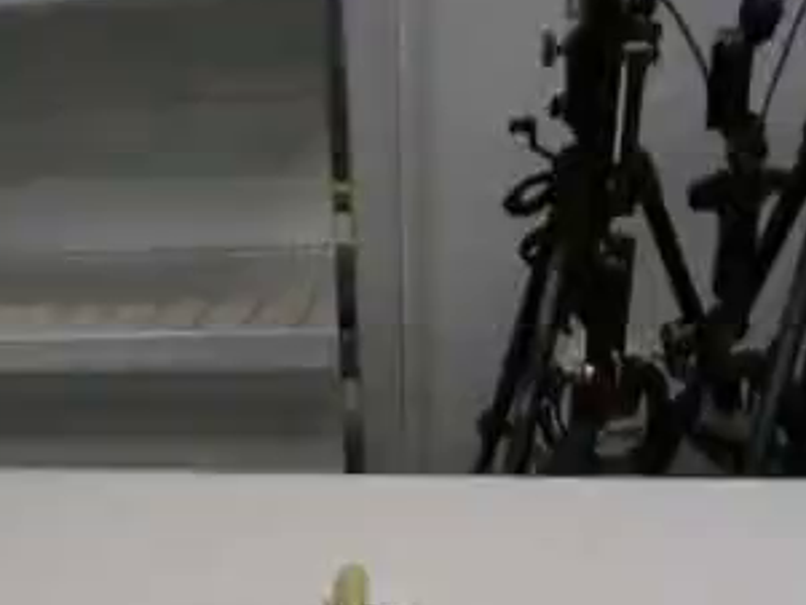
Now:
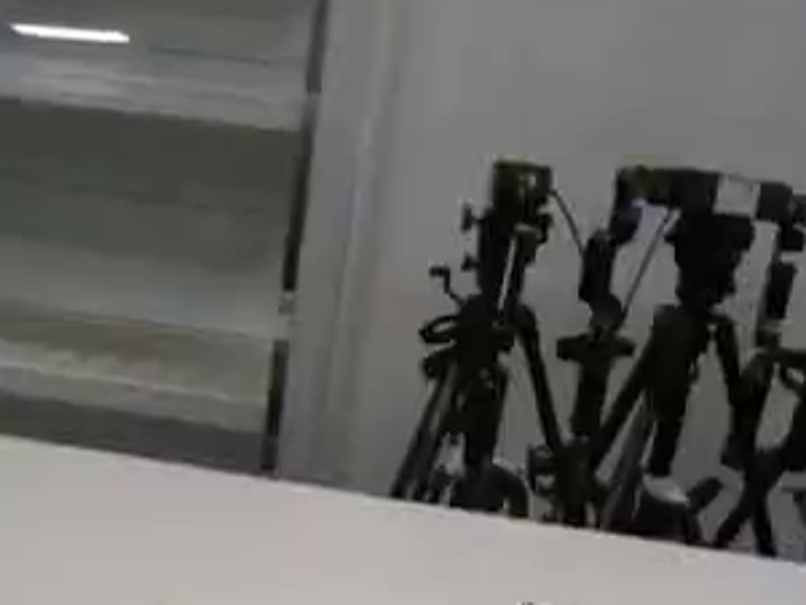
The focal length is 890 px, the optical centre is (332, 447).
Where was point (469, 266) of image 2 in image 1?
[558, 110]
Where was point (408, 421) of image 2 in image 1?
[504, 315]
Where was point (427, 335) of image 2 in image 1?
[512, 205]
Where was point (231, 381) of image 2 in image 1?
[291, 305]
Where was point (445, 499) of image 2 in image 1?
[564, 409]
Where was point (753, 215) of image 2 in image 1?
out of view
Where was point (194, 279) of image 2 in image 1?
[229, 190]
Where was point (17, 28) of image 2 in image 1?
out of view
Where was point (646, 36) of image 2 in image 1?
out of view
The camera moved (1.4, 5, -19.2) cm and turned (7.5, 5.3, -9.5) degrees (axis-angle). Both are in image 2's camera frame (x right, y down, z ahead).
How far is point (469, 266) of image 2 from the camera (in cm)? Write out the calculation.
Same point in image 1: (558, 110)
Lens distortion: small
Corrected for the turn = (558, 110) rotated by (-7.5, -5.3, 9.5) degrees = (506, 275)
Parallax in x = 506 - 469 = 37 px
Pixels from centre = 506 - 332 = 174 px
Depth = (focal length * move right - pixels from centre * move ahead) / parallax = (890 * 1.4 - 174 * (-19.2)) / 37 = (1246 - (-3340.8)) / 37 = 4586.8 / 37 = 124.0 cm
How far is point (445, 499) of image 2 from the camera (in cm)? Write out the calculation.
Same point in image 1: (564, 409)
Lens distortion: small
Corrected for the turn = (564, 409) rotated by (-7.5, -5.3, 9.5) degrees = (473, 556)
Parallax in y = 556 - 499 = 57 px
Pixels from centre = 556 - 447 = 109 px
Depth = (focal length * move down - pixels from centre * move ahead) / parallax = (890 * 5 - 109 * (-19.2)) / 57 = (4450 - (-2092.8)) / 57 = 6542.8 / 57 = 114.8 cm
